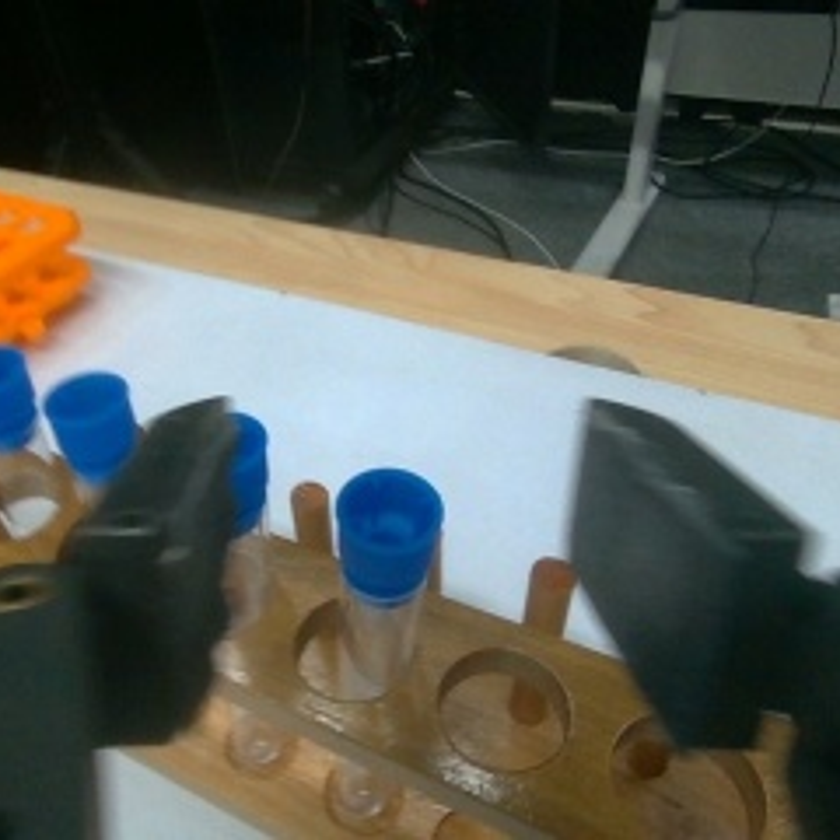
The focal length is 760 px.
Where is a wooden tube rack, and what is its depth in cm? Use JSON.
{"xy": [568, 771], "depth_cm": 12.3}
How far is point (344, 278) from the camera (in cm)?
43.1
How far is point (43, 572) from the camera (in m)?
0.071
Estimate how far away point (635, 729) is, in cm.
12.8
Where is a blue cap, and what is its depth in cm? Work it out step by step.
Position in the image: (386, 505)
Edge pixels: (390, 470), (390, 603)
Span in pixels = 603 - 470 = 133 px
Real span ≈ 2.1 cm
Distance from the camera = focal length * real span / span in pixels = 760 * 2.1 / 133 = 12.0 cm
